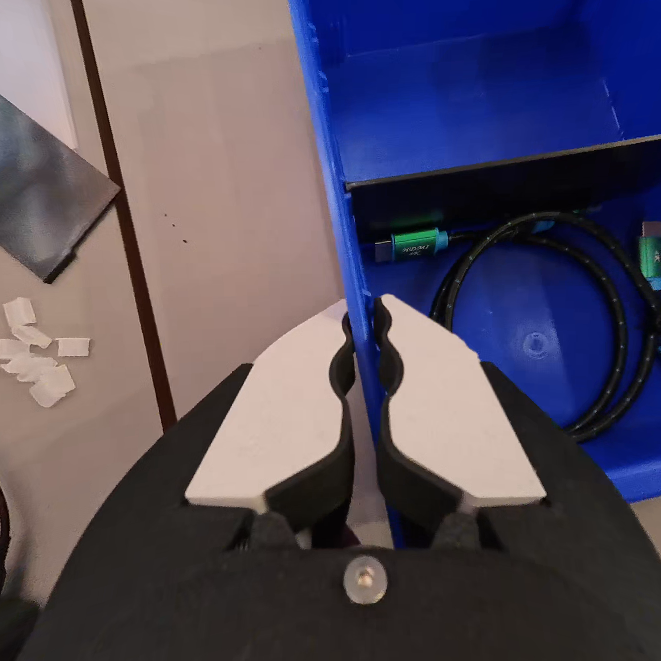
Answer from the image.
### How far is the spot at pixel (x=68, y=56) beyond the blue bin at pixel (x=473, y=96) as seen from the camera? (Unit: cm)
4.4

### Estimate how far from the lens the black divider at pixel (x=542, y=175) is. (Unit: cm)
15.1

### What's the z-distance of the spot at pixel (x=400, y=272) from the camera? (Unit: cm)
20.5

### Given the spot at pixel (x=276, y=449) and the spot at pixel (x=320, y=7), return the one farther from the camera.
spot at pixel (x=320, y=7)

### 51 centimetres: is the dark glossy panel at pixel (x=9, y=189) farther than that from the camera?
No.

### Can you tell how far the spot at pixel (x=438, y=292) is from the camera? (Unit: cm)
19.4

